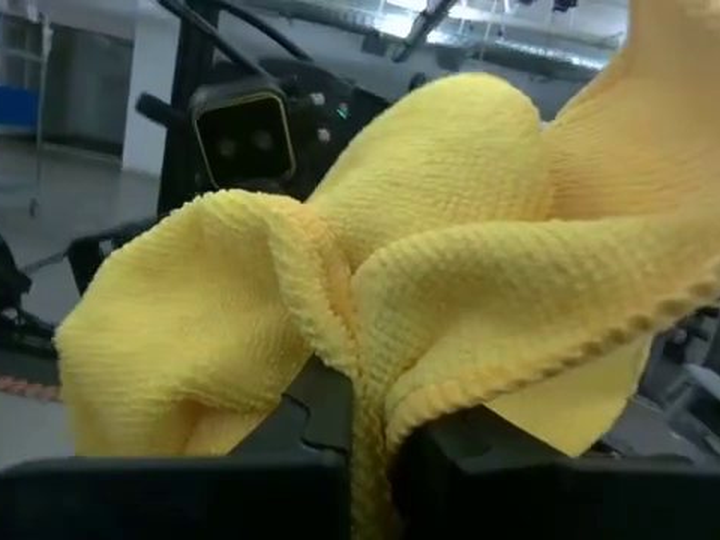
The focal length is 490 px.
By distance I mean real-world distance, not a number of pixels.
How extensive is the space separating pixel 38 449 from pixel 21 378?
47.4 centimetres

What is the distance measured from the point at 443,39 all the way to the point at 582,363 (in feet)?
15.638

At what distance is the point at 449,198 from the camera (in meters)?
0.101

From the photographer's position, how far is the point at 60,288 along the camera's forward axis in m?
2.698

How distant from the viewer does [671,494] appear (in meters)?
0.037

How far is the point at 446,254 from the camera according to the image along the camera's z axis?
0.086 m

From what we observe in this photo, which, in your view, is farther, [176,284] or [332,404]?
[176,284]

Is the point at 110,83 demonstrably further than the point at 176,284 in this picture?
Yes

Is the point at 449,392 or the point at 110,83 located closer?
the point at 449,392

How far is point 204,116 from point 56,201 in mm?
4629

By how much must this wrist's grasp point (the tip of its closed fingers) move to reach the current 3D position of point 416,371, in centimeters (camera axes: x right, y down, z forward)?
(0.8, -0.2, -2.6)

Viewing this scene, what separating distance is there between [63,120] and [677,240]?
5294 millimetres

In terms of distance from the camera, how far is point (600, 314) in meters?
0.081

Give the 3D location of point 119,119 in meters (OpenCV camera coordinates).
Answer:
(-2.292, -1.434, 4.415)

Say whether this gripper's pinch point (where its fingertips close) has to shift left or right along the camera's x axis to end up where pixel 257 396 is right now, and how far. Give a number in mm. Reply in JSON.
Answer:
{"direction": "left", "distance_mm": 23}

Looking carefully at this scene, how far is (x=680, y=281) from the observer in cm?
7.9

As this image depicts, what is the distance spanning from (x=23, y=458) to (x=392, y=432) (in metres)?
1.949

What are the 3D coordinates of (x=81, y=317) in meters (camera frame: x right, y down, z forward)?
(-0.068, 0.012, 0.112)

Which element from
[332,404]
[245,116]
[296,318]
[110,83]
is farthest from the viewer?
[110,83]

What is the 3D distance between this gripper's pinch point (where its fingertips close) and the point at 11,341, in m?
0.734

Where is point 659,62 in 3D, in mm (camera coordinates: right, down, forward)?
(54, -38, 93)

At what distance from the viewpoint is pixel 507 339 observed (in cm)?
8.4

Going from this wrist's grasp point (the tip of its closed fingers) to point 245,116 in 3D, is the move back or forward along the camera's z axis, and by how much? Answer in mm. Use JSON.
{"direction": "forward", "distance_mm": 117}

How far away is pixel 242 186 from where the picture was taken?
23.7 centimetres

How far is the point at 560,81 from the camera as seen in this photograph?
14.980 ft

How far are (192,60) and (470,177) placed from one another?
1.825 feet

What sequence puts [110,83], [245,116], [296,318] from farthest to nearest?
[110,83], [245,116], [296,318]
